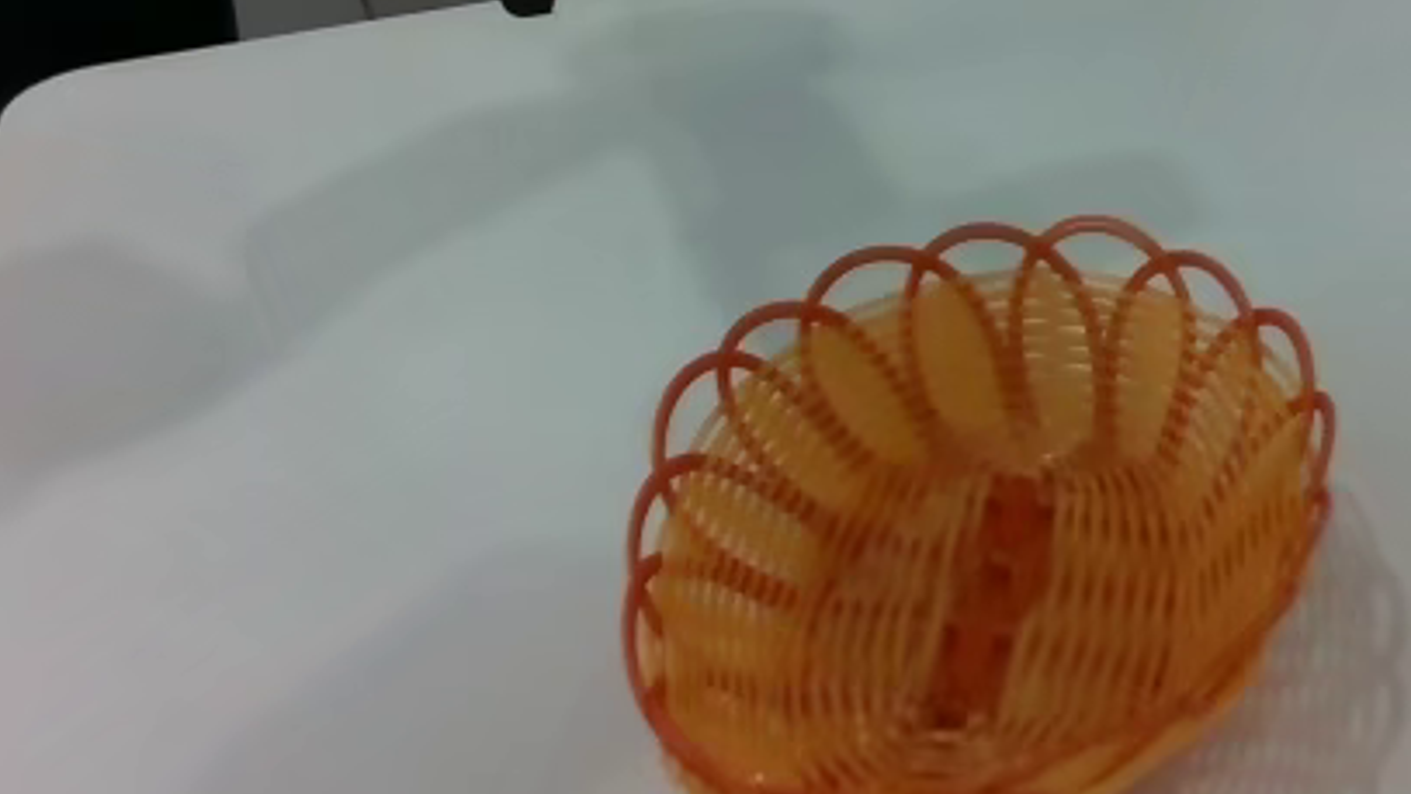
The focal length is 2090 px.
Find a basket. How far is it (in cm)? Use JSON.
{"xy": [968, 556], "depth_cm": 48.1}
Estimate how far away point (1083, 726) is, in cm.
43.0
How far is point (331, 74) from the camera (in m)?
0.745
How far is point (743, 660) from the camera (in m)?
0.451
